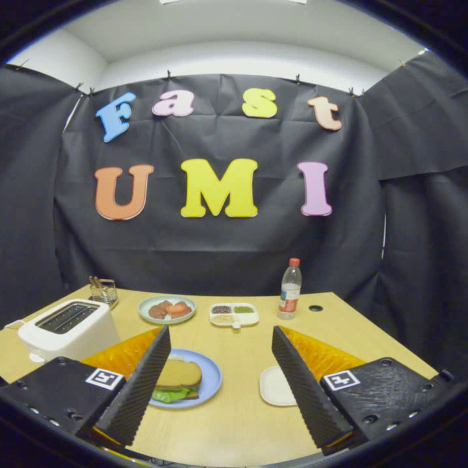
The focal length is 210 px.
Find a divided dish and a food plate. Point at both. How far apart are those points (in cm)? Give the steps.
Divided dish: at (234, 314), depth ≈ 64.9 cm
Food plate: at (168, 310), depth ≈ 63.2 cm
Difference across the image ≈ 21.9 cm
Depth difference = 64.9 − 63.2 = 1.7 cm
Distance = √(difference across the image² + depth difference²) = √(21.9² + 1.7²) = 22.0 cm
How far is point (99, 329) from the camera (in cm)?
29.3
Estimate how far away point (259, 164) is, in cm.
95.1
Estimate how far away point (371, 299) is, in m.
0.917
